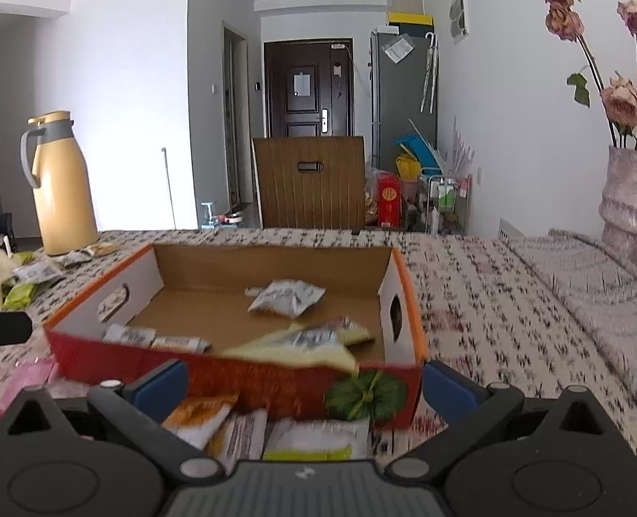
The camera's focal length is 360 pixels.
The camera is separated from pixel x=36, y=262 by 19.8 in.
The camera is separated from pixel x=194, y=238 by 27.8 in.
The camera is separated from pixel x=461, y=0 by 65.9 in.
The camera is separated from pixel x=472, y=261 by 22.6 in.
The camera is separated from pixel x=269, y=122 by 181.3 in.
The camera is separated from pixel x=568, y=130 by 34.0 in.
